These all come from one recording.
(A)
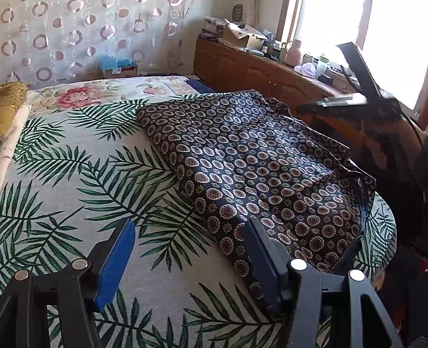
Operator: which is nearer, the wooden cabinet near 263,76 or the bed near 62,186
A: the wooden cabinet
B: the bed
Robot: B
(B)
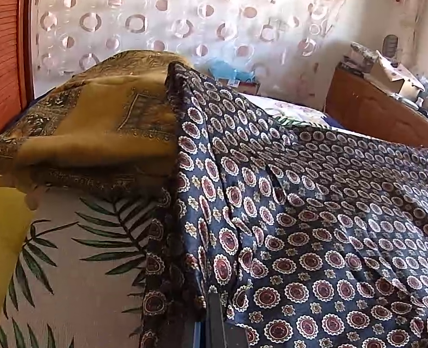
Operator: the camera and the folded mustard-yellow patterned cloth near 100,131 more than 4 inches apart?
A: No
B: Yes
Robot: B
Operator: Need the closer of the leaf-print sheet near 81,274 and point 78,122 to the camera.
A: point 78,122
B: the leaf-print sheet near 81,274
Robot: B
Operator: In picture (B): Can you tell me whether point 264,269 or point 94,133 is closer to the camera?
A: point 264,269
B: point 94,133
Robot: A
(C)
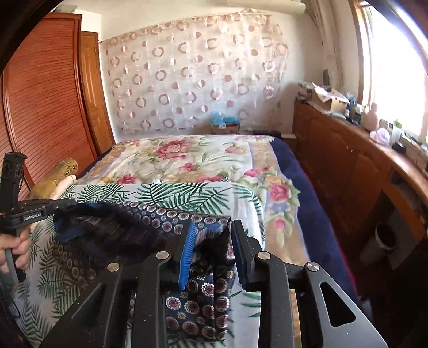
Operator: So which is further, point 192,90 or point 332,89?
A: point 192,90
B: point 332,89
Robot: A
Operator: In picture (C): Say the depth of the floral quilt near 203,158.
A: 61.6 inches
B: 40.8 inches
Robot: B
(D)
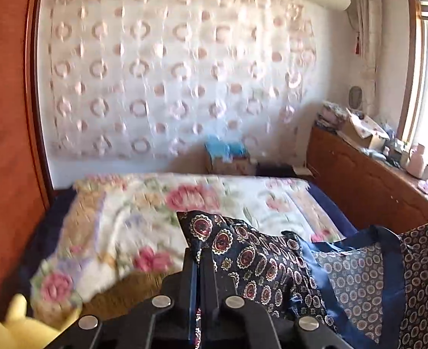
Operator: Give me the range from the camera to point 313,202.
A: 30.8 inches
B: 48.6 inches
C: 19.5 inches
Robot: B
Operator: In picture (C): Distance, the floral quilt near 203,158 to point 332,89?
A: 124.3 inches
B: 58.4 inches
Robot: B
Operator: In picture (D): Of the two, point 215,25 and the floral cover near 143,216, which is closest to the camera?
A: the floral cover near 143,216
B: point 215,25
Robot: A
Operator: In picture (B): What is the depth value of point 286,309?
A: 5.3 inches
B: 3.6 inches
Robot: A
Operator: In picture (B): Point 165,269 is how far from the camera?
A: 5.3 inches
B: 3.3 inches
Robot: A
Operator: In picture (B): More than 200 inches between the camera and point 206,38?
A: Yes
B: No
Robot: B
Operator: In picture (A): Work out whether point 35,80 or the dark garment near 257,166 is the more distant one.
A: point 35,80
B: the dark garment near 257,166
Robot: A
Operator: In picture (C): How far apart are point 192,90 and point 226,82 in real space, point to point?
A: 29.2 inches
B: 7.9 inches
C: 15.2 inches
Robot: C
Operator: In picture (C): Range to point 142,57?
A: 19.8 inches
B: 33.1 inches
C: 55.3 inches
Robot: C
